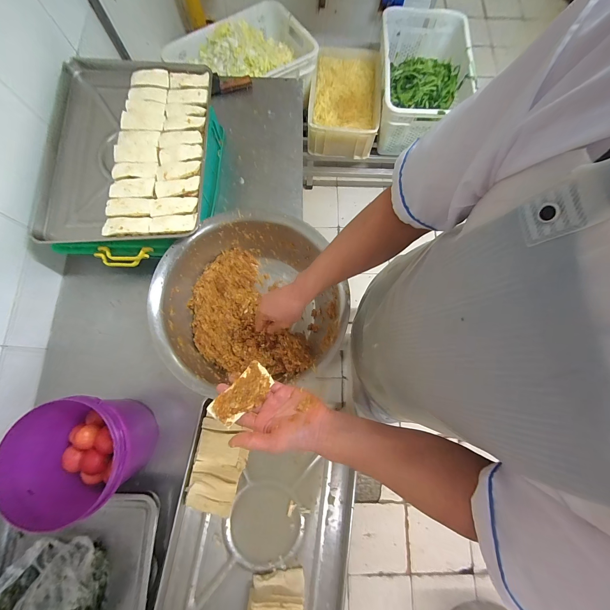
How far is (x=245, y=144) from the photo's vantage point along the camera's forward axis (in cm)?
93.9

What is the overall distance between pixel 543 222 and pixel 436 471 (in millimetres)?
326

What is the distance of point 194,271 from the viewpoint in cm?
74.2

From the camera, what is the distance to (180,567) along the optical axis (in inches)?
24.53

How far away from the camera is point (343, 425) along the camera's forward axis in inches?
16.22

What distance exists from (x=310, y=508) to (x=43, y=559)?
0.571 meters

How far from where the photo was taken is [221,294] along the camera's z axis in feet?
2.385

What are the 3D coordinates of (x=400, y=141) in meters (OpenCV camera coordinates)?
(0.512, -0.882, 1.448)

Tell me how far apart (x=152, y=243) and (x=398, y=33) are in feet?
6.029

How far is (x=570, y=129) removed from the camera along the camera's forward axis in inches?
7.10

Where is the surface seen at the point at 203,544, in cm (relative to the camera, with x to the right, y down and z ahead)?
(-23.9, 56.4, 63.2)

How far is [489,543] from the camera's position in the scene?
0.315 m

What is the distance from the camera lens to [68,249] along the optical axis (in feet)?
2.265

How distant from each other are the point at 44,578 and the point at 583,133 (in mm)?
1041

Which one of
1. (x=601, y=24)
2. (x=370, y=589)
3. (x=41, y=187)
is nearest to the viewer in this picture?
(x=601, y=24)

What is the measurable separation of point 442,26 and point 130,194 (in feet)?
6.144

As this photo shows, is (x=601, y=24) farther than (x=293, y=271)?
No

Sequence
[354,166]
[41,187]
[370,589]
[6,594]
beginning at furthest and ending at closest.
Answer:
[354,166] > [370,589] > [41,187] > [6,594]

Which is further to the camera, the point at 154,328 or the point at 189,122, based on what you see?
the point at 189,122

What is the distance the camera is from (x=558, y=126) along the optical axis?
0.609 feet

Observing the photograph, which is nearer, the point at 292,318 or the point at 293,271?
the point at 292,318

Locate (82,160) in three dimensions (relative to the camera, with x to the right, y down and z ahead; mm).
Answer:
(-622, -402, 750)

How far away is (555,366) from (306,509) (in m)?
0.673
